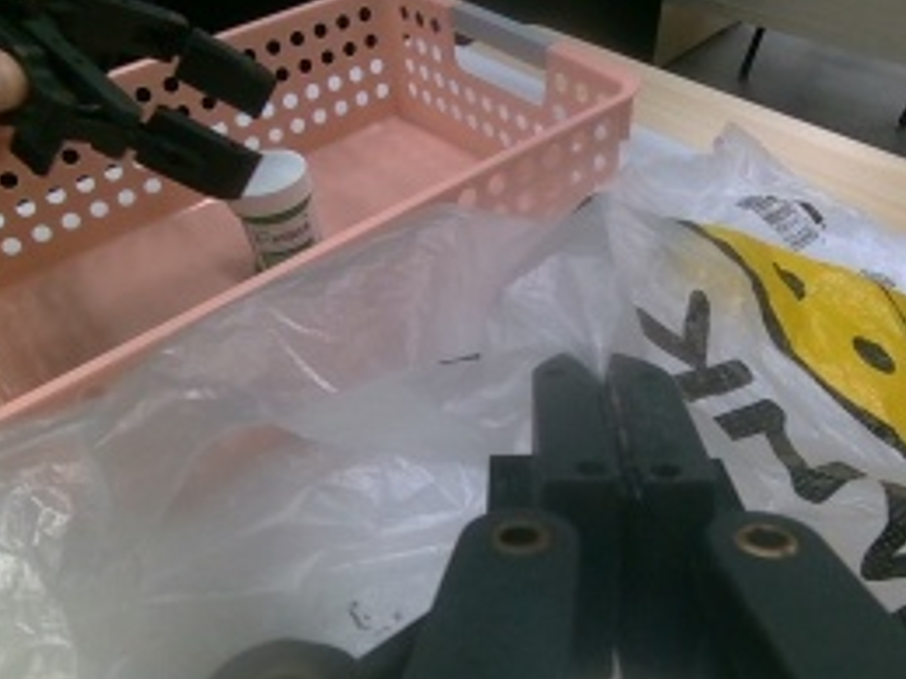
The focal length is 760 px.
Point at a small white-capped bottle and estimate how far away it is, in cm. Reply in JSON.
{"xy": [274, 204], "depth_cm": 34.6}
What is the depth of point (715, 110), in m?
0.495
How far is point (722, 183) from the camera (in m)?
0.376
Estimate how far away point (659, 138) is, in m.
0.475
